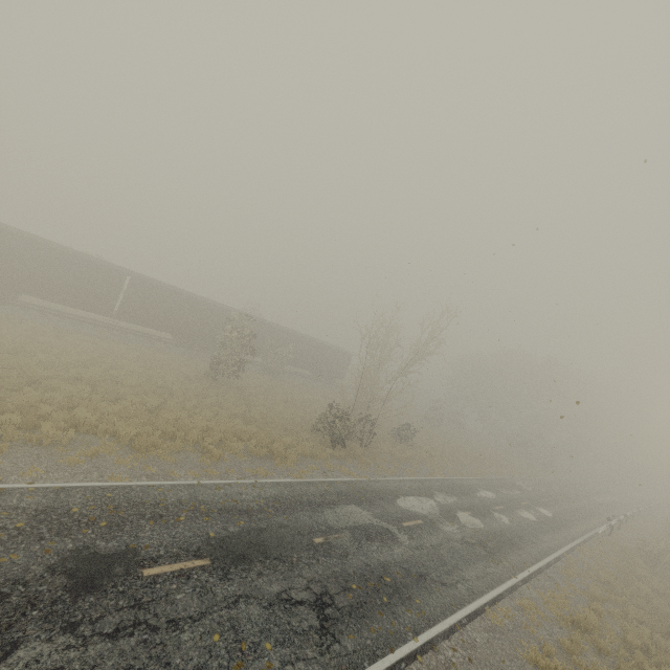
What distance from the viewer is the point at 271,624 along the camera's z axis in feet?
24.0

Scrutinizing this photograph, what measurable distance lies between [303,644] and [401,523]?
7865 millimetres

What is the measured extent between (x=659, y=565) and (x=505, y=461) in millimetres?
16896

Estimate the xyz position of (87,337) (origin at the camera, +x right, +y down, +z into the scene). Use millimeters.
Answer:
(-17172, 182, 23234)

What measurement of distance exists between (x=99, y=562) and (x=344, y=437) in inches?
590

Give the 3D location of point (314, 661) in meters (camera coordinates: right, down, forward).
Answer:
(-0.42, 6.76, 6.94)

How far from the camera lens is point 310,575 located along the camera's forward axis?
9.18m

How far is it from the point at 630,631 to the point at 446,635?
9094 mm

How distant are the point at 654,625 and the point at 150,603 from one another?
1985 centimetres

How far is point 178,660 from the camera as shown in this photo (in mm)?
5953

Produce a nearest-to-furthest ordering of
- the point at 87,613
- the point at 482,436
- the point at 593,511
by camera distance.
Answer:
1. the point at 87,613
2. the point at 593,511
3. the point at 482,436

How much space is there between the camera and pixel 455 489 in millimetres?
21703

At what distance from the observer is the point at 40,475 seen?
30.6ft

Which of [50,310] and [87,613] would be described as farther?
[50,310]

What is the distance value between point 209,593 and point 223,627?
838mm

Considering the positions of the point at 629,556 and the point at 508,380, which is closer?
the point at 629,556

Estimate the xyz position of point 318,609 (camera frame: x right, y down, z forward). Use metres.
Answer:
(-0.40, 6.72, 8.20)

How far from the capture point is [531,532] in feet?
63.4

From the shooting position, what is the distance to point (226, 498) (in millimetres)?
11219

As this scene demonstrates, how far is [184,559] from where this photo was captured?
807 centimetres

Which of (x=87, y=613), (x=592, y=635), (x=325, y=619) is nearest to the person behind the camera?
(x=87, y=613)

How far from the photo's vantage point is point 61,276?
76.5ft
